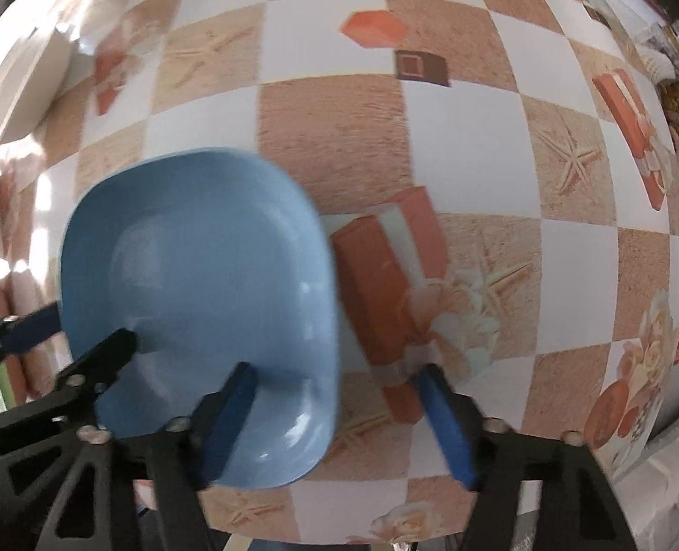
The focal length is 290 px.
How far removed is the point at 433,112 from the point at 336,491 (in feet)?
0.721

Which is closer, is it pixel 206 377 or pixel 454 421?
pixel 454 421

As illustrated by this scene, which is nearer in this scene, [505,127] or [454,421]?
[454,421]

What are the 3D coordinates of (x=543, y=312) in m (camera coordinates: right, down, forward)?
(0.111, 0.019, 0.128)

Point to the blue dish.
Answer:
(202, 299)

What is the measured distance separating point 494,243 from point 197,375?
0.164 m

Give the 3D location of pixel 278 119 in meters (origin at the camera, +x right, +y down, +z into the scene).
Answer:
(-0.031, -0.080, 0.131)

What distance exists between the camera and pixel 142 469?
5.7 cm

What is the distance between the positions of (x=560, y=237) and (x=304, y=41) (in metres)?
0.184

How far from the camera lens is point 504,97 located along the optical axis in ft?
0.408

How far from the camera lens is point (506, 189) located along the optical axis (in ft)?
0.419

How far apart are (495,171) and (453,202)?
1.28 inches

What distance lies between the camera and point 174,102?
0.133 m

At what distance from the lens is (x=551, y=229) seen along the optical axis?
0.417 feet

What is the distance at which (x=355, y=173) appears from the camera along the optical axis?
131 millimetres

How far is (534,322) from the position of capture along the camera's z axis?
128 millimetres

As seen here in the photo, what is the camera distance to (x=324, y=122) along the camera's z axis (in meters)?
0.130
